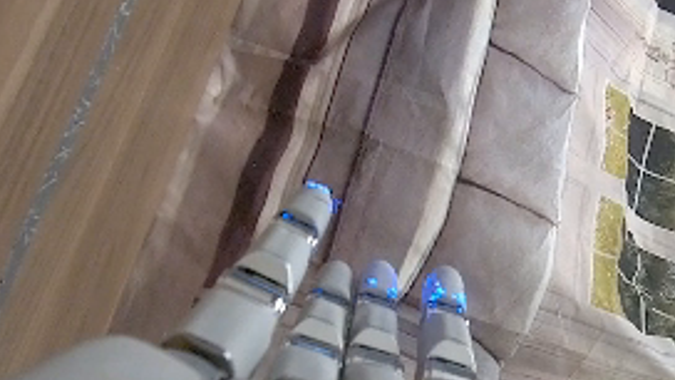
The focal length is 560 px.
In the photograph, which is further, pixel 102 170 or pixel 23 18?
pixel 102 170

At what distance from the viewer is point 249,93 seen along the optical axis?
0.716 metres

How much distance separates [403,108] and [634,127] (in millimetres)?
399

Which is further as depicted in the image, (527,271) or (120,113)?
(527,271)

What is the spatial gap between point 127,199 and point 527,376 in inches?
19.50

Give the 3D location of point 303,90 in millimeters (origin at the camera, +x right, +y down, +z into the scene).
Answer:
(-32, -104, 705)

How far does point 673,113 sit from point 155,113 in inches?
29.69

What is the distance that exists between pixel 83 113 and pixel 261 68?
32.5cm

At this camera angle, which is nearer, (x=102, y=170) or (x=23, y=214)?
(x=23, y=214)

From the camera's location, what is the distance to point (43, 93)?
366 mm

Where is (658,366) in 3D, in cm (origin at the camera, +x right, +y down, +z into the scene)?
(43.7, 21.8, 66.8)

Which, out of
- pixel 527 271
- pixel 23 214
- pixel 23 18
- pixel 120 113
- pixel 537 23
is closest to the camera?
pixel 23 18

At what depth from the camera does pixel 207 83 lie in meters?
0.717

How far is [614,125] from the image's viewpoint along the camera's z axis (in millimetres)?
784

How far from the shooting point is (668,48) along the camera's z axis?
87.3 cm

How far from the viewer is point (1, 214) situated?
358mm

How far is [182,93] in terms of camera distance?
24.67 inches

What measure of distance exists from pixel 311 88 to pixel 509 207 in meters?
0.273

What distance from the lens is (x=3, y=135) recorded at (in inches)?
13.43

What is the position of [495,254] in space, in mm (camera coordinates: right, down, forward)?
(190, 71, 639)

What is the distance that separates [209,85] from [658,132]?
2.169 feet

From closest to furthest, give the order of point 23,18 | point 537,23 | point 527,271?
point 23,18, point 527,271, point 537,23

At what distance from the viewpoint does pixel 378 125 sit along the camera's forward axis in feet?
2.231
